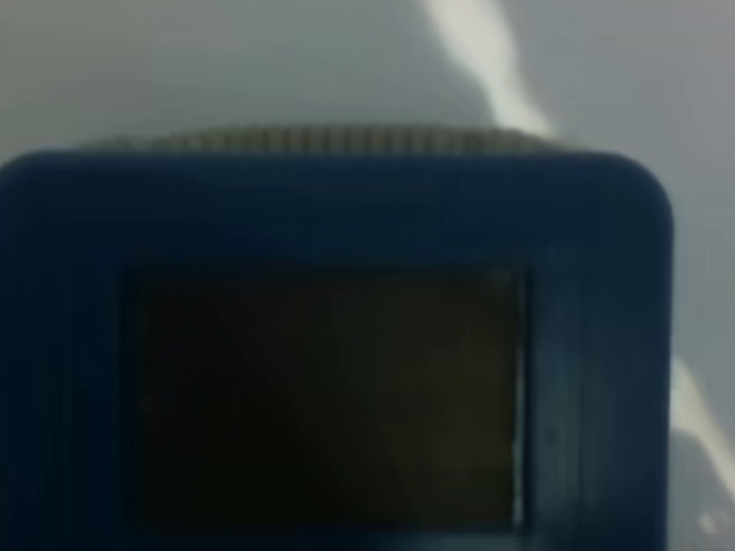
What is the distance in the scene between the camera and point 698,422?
13.4cm

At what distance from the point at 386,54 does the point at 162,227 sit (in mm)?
40

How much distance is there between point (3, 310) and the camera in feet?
0.332

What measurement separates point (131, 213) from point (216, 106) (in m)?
0.034

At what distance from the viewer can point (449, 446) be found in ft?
0.339

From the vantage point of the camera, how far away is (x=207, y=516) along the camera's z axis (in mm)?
102

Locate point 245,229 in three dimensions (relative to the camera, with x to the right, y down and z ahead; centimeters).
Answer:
(-0.9, -0.4, 10.3)

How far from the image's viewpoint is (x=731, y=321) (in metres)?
0.134

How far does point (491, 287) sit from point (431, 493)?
1.6 cm

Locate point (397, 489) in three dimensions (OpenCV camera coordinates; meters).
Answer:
(0.002, 0.016, 0.103)

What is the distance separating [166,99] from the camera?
134 mm

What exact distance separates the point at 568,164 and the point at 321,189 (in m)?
0.019

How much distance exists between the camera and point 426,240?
0.341 ft

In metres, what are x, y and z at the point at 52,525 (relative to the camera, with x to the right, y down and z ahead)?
(-0.024, 0.019, 0.101)

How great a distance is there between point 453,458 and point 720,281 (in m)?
0.043

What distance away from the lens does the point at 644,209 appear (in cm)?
10.5

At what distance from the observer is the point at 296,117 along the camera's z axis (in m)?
0.134

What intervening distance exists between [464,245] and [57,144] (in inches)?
1.96
